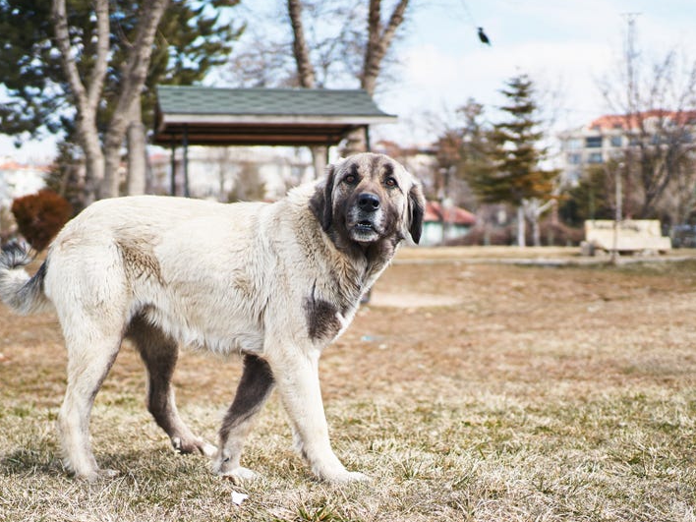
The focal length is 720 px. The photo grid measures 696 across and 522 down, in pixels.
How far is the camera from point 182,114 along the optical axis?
12.2m

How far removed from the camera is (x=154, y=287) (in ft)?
12.7

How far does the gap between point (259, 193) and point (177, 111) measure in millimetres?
49045

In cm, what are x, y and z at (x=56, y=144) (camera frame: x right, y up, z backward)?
(-1204, 483, -2938)

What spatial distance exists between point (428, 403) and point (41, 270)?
10.8ft

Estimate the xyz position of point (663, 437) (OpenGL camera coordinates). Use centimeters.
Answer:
(200, -113, -465)

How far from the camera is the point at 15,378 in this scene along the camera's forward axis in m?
6.96

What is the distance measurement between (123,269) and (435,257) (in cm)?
2323

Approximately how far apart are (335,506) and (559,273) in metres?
16.9

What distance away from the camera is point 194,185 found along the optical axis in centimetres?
7021

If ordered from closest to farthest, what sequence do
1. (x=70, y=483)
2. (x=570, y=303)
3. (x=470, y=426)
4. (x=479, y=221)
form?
(x=70, y=483) → (x=470, y=426) → (x=570, y=303) → (x=479, y=221)

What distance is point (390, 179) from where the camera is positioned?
3.71 metres

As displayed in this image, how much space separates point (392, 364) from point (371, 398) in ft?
6.16

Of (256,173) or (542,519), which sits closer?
(542,519)

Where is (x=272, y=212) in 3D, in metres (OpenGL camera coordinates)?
(-0.42, 0.27, -4.00)

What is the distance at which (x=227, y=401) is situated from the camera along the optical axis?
6346 millimetres

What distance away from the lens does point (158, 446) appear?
181 inches

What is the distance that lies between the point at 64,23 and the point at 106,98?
9127 millimetres

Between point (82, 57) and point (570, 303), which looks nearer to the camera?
point (570, 303)

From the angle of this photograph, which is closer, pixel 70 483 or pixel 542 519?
pixel 542 519

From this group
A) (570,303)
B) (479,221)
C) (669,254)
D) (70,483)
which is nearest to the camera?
(70,483)

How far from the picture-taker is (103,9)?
1375cm

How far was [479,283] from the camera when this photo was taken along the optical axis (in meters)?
17.1
